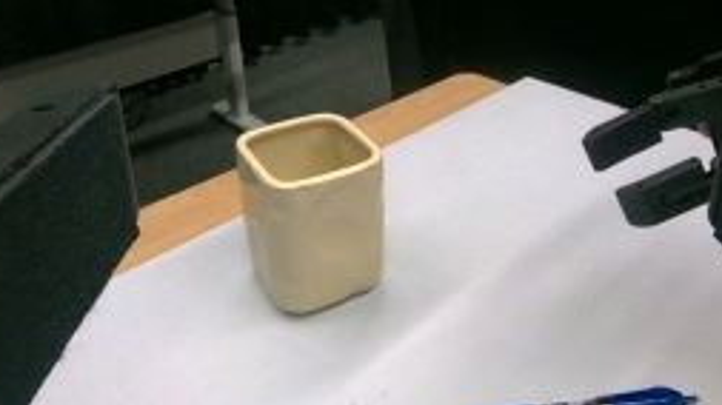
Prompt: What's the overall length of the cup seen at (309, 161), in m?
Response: 0.127

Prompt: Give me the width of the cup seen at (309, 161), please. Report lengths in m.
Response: 0.088

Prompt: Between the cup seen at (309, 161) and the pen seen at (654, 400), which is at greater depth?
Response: cup

